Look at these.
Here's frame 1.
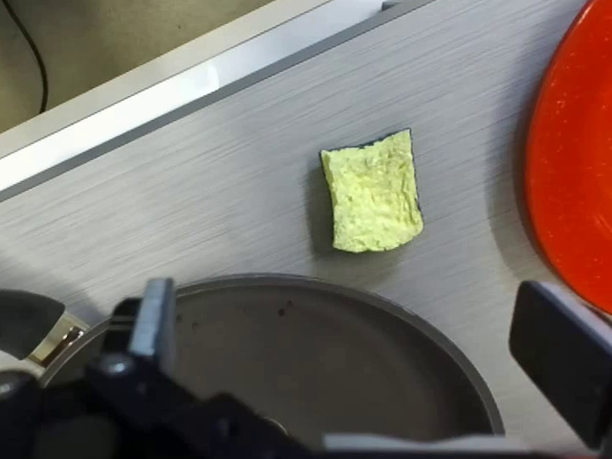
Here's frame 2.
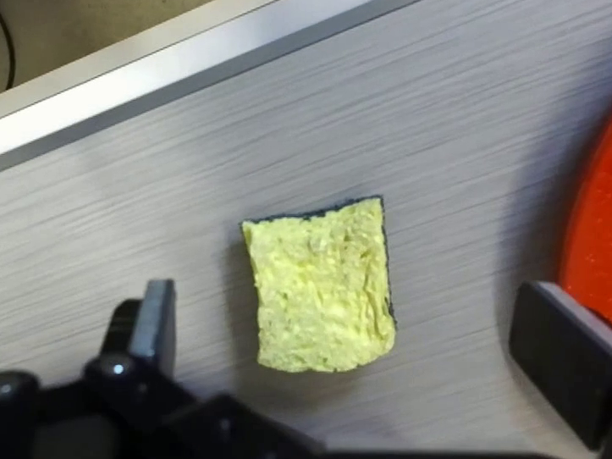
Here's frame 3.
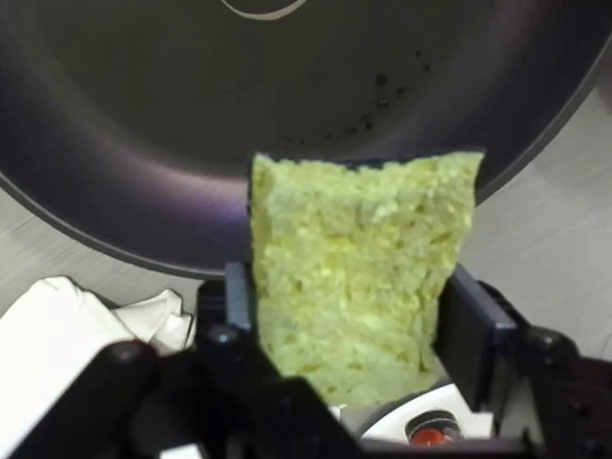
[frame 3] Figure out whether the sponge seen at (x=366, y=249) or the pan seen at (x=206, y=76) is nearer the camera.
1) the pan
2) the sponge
2) the sponge
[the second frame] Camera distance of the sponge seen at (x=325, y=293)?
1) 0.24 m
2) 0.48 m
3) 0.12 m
1) 0.24 m
